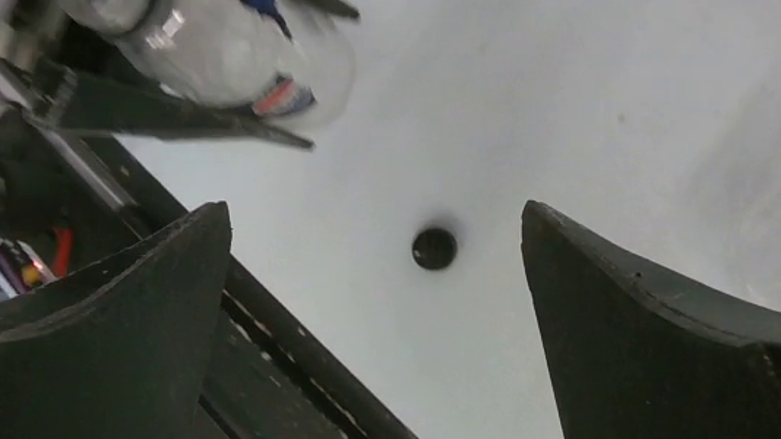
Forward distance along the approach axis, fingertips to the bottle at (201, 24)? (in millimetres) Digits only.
71

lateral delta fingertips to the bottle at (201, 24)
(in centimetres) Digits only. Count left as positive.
5.8

